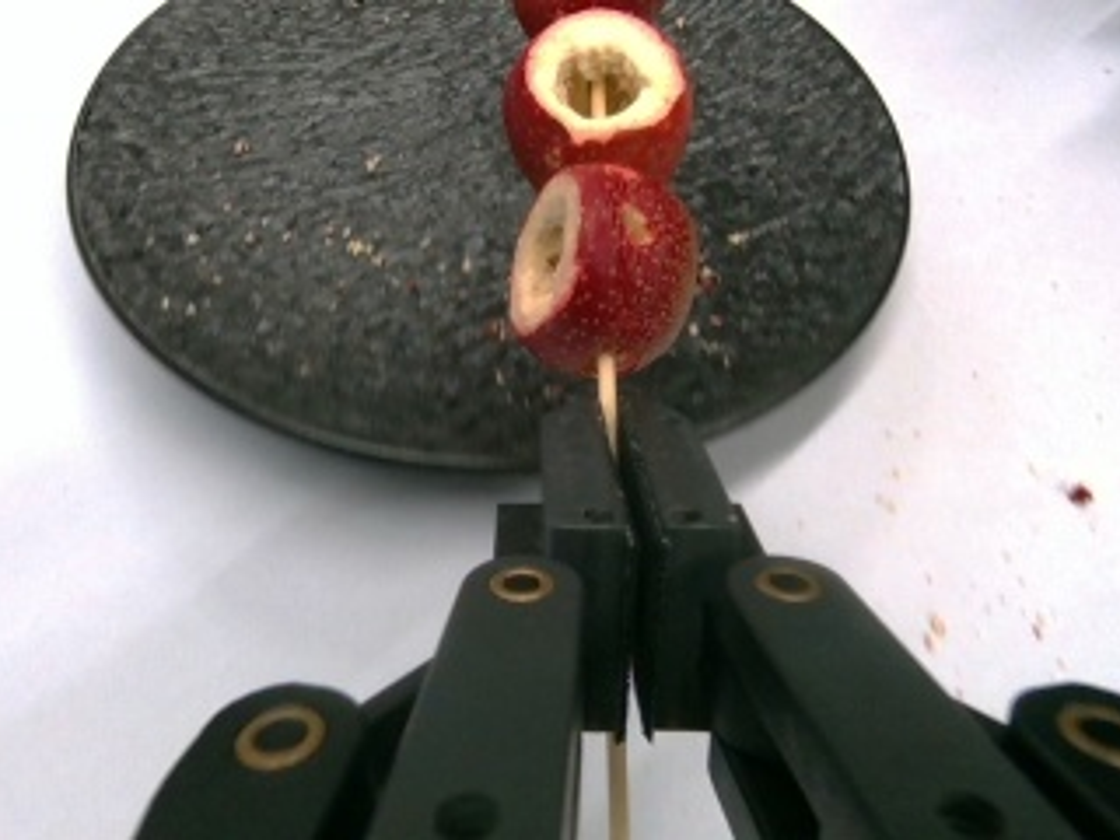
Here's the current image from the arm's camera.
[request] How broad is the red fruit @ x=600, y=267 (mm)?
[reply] 23 mm
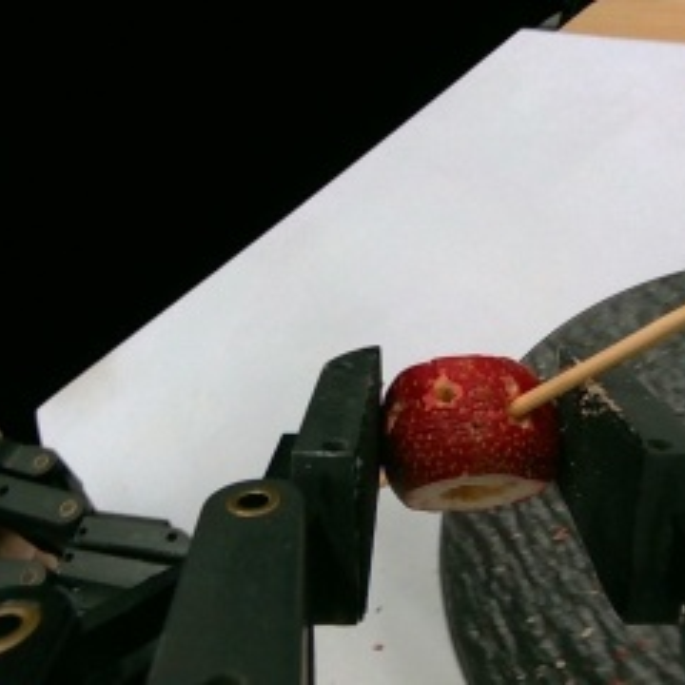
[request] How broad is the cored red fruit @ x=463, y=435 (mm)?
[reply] 26 mm
